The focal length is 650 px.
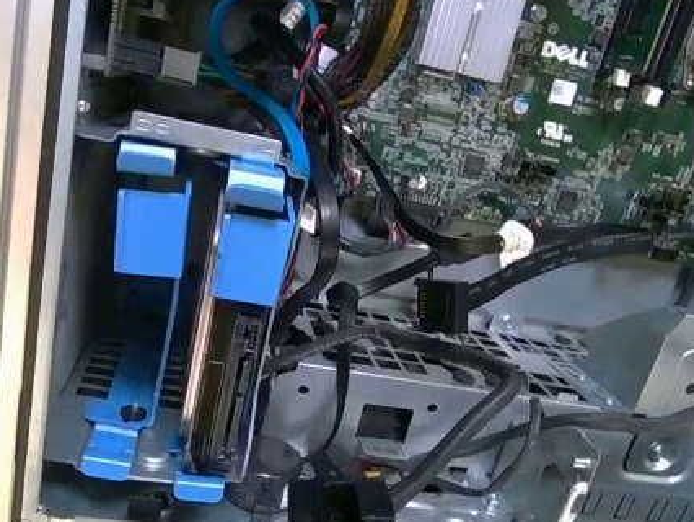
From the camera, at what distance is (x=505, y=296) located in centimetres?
38.7

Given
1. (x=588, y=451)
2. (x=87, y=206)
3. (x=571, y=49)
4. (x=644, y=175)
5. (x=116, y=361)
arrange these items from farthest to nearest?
(x=644, y=175) → (x=571, y=49) → (x=116, y=361) → (x=588, y=451) → (x=87, y=206)

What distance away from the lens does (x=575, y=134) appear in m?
0.354

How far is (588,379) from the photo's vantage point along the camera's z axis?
1.125 feet

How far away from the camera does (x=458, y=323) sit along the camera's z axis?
0.174 meters

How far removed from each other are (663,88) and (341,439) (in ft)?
0.772

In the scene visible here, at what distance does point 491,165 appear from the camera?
35.0 centimetres

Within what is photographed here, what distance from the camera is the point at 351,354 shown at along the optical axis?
0.296 m

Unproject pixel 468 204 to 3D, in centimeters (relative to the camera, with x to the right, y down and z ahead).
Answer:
(6.4, -2.9, 35.4)

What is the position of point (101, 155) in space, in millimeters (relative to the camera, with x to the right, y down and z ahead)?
(-76, -33, 195)

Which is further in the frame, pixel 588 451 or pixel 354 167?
pixel 354 167

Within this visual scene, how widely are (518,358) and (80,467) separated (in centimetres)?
23.3

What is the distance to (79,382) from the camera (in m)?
0.255

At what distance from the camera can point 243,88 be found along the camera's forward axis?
241mm

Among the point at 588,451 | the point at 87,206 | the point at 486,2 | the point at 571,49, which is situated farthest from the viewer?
the point at 571,49

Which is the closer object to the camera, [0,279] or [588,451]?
[588,451]

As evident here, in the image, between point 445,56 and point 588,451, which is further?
point 445,56

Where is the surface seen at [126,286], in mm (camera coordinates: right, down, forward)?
(-117, 13, 332)

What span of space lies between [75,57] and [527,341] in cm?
29.7

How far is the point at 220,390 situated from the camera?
207 mm

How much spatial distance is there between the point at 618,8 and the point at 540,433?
0.697 feet

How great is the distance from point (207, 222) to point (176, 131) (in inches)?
1.36

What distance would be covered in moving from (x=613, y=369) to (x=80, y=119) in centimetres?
27.6
